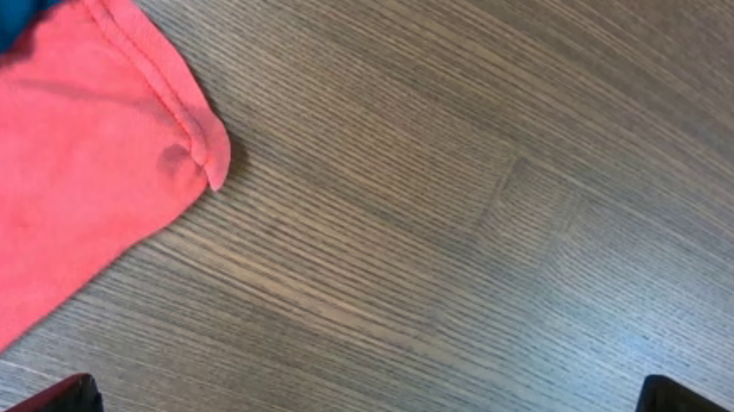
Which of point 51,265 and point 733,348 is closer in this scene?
point 51,265

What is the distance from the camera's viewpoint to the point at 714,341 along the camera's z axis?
26.5cm

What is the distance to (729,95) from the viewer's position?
0.255 meters

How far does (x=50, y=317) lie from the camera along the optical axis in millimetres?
194

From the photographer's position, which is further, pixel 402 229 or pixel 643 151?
pixel 643 151

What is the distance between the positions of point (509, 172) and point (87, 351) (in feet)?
0.581

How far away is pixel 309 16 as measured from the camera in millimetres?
207

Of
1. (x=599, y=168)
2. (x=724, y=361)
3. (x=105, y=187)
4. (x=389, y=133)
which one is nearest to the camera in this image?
(x=105, y=187)

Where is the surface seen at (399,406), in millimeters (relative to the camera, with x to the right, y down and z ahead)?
(13, 83, 228)

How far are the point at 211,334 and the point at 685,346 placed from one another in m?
0.220

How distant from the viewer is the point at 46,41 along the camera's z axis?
18.2 centimetres

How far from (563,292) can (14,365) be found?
0.217 m

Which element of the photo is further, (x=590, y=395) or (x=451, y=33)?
(x=590, y=395)

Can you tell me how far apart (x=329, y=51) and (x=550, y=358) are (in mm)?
162

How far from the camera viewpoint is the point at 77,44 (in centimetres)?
18.4

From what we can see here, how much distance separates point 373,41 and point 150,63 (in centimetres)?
8.2

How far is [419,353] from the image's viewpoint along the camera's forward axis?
22.8cm

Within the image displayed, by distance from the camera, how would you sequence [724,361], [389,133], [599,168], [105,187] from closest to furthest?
[105,187]
[389,133]
[599,168]
[724,361]

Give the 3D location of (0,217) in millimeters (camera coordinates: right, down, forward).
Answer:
(-123, 4, 184)

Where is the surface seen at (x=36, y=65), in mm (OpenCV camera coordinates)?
(-109, -46, 181)

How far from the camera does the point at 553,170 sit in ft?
0.775

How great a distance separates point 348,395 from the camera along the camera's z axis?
0.730 feet

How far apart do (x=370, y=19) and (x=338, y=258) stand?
0.093 m
